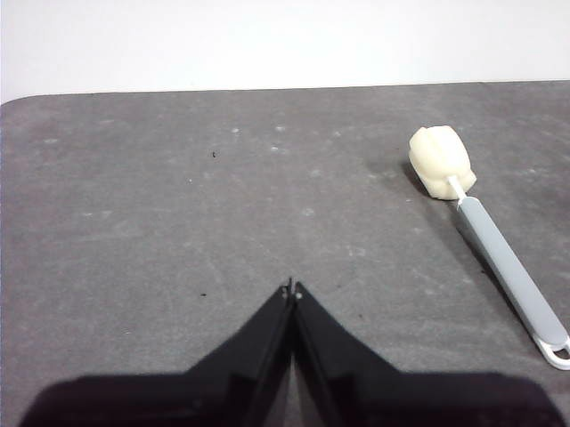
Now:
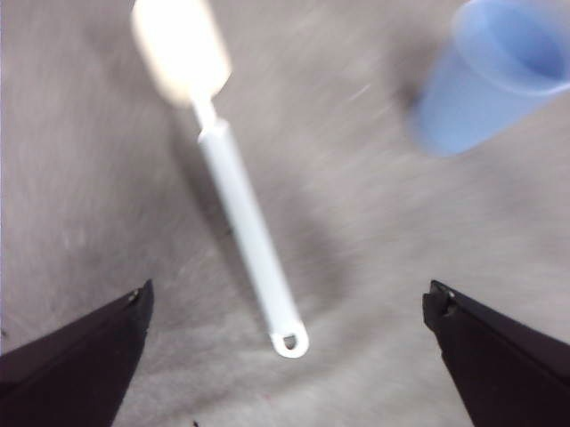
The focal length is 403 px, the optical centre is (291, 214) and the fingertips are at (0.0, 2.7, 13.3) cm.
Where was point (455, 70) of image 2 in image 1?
out of view
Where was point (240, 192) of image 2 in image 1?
[495, 234]
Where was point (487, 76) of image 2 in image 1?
out of view
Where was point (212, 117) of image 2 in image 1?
[464, 195]
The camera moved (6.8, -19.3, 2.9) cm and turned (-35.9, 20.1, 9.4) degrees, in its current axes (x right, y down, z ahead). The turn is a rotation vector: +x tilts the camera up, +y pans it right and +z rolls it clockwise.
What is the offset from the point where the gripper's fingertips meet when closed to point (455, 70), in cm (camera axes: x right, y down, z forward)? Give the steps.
In image 1: out of view, so can't triangulate
Depth by eye ≈ 26.9 cm
Right of the camera ≈ 10.8 cm
Down from the camera ≈ -9.5 cm
From the fingertips = (right, down, depth) - fingertips = (10.8, -9.5, 26.9) - (0.0, 2.7, 13.3) = (10.8, -12.2, 13.6) cm
Between the fingers? no
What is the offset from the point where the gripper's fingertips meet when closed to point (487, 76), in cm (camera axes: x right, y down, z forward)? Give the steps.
In image 1: out of view, so can't triangulate
Depth by eye ≈ 25.1 cm
Right of the camera = (x - centre x) * depth / focal length = (487 - 291) * 25.1 / 403 = 12.2 cm
Down from the camera = (y - centre y) * depth / focal length = (76 - 214) * 25.1 / 403 = -8.6 cm
From the fingertips = (right, down, depth) - fingertips = (12.2, -8.6, 25.1) - (0.0, 2.7, 13.3) = (12.2, -11.3, 11.8) cm
Between the fingers? no
